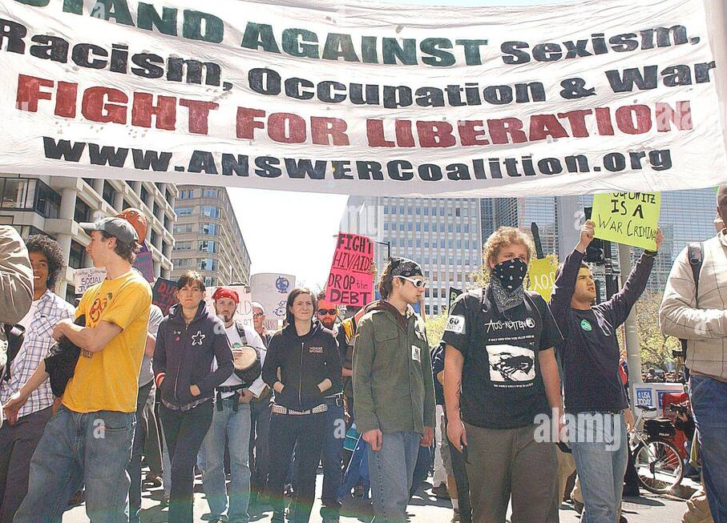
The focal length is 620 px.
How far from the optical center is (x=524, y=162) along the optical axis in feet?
11.8

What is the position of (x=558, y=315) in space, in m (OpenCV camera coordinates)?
(1.38, 0.38, 4.44)

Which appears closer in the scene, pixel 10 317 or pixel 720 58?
pixel 10 317

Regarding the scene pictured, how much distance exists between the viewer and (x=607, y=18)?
382 centimetres

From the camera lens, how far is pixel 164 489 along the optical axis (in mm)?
6904

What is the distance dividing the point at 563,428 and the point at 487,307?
834 mm

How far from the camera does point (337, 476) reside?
20.5 feet

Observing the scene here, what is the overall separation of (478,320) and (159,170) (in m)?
2.08

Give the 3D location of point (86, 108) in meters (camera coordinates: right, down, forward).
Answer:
(-1.43, -0.79, 3.13)

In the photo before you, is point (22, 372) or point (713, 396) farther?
point (22, 372)

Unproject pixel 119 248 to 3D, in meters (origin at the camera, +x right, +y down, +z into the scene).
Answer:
(-1.54, -0.08, 3.85)

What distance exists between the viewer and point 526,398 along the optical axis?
11.9 feet

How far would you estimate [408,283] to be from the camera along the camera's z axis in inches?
178

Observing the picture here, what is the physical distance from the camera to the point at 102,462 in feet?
11.3

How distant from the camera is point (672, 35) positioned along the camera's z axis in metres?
3.68

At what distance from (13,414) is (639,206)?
510cm

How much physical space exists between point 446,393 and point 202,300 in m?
2.47

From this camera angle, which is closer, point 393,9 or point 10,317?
point 10,317

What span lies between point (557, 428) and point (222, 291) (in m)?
4.94

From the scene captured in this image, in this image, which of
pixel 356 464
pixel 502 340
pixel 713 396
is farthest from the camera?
pixel 356 464

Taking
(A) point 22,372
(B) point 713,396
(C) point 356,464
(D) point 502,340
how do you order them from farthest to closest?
(C) point 356,464 > (A) point 22,372 > (D) point 502,340 > (B) point 713,396

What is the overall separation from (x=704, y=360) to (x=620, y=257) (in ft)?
23.2

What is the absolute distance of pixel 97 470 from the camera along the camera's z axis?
11.3 ft
